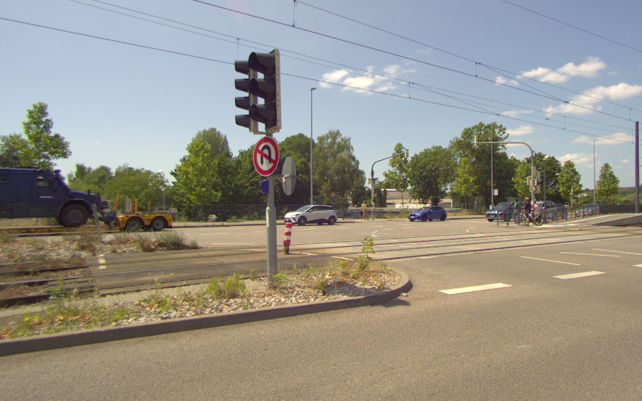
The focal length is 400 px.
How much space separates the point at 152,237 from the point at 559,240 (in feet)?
44.4

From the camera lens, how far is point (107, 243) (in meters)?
12.1

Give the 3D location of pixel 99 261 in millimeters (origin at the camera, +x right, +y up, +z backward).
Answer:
(-4822, -1274, -8971)

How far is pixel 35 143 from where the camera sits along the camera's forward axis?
26952 mm

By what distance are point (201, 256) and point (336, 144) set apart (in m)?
63.9

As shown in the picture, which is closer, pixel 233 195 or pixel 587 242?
pixel 587 242

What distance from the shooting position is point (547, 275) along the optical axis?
7358 mm

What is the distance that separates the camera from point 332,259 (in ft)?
26.1

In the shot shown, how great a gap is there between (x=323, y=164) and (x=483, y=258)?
63.7 metres

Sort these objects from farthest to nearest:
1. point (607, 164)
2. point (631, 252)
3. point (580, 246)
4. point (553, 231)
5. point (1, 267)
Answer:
point (607, 164), point (553, 231), point (580, 246), point (631, 252), point (1, 267)

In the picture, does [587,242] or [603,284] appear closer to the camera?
[603,284]

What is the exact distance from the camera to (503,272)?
24.8ft

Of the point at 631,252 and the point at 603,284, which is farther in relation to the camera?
the point at 631,252

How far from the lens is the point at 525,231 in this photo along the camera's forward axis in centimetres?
1713

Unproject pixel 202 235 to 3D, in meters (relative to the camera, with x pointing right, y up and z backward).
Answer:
(-4.58, -1.30, -15.84)

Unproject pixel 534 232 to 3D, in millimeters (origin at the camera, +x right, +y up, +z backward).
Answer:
(9180, -1314, -16917)

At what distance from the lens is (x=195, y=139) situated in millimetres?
33920

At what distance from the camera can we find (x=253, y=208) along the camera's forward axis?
199ft

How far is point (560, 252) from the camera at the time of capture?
34.0 feet

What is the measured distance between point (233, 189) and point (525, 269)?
5451 cm

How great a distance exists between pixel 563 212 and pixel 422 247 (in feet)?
84.5

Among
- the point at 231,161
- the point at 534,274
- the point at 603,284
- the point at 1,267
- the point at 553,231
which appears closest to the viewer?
the point at 603,284

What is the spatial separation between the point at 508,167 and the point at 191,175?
60928 mm
